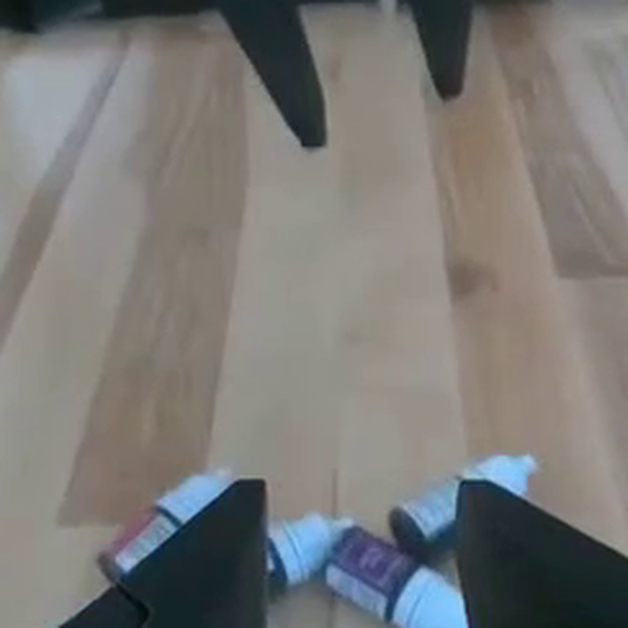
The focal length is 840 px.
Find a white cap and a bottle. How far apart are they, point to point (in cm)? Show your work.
White cap: pixel (299, 539), depth ≈ 23.9 cm
Bottle: pixel (379, 580), depth ≈ 22.7 cm
Difference in the image plane ≈ 2.3 cm
Depth difference = 23.9 - 22.7 = 1.2 cm
Distance = √(difference in the image plane² + depth difference²) = √(2.3² + 1.2²) = 2.6 cm
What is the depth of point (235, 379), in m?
0.308
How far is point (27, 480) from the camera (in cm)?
28.4
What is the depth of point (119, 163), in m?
0.425
